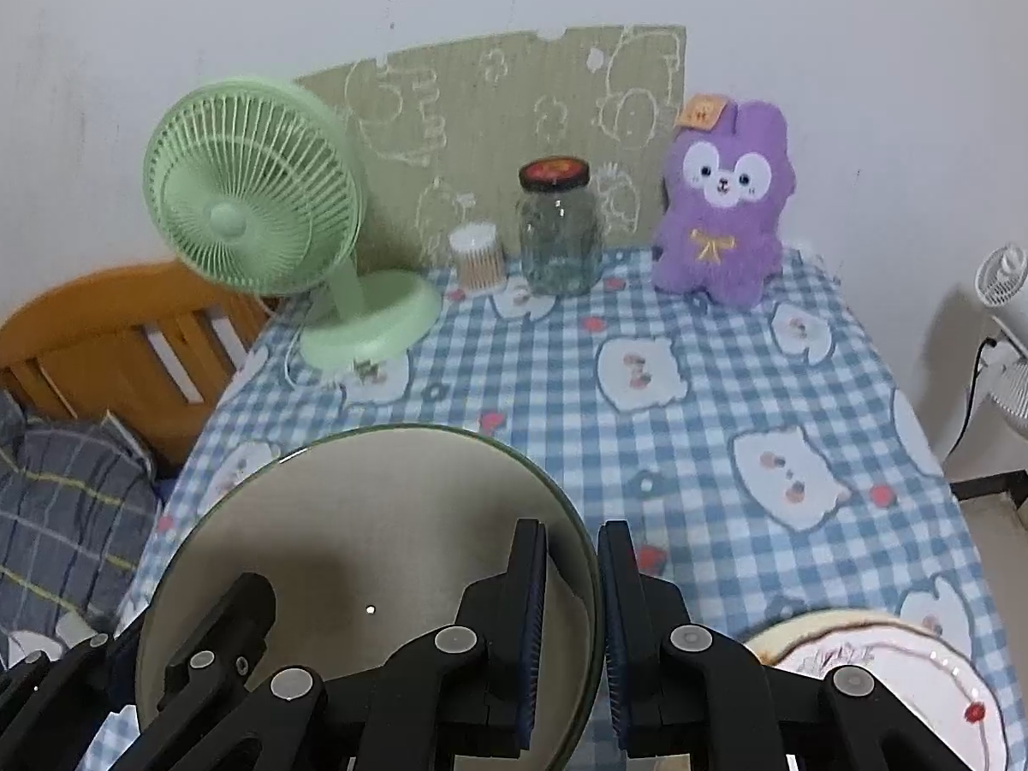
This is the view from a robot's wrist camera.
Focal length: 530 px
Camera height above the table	32.1 cm.
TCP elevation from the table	20.3 cm.
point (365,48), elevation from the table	29.1 cm.
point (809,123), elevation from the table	16.7 cm.
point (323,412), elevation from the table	0.0 cm.
